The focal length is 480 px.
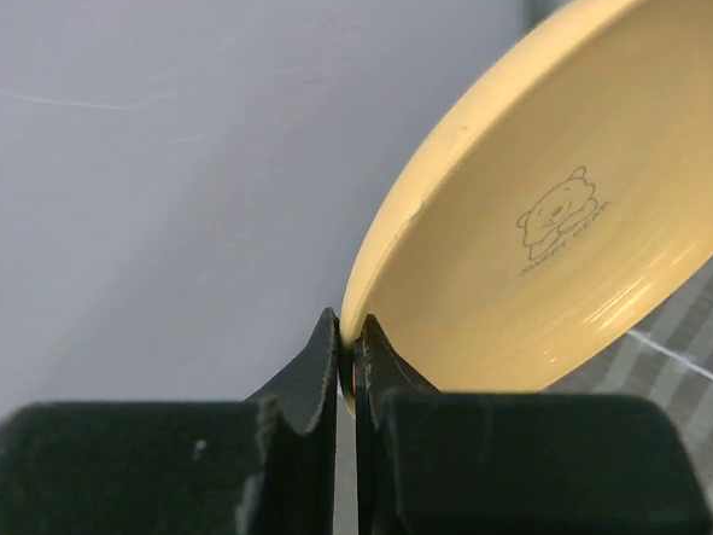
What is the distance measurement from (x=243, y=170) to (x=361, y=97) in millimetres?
140

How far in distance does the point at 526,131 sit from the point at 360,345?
0.077 m

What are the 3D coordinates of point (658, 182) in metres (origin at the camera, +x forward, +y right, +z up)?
(0.192, 0.125, 0.035)

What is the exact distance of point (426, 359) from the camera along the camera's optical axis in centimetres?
18.8

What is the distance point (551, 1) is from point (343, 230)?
351 mm

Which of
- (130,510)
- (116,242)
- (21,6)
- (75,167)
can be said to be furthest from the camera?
(116,242)

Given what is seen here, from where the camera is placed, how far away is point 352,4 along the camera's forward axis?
1.273 feet

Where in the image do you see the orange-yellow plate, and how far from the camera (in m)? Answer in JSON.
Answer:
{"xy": [481, 284], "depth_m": 0.184}

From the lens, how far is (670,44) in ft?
0.441

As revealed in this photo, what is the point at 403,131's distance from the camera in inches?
20.45

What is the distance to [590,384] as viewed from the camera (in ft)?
1.353

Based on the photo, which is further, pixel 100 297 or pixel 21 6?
pixel 100 297

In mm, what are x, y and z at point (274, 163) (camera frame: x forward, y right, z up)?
(411, -71, 90)

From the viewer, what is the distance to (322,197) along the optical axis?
1.565 feet

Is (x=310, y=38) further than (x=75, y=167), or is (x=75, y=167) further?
(x=310, y=38)

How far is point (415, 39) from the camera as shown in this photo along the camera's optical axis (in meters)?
0.462

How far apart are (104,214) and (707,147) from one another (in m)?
0.341

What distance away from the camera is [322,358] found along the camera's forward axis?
0.101 m
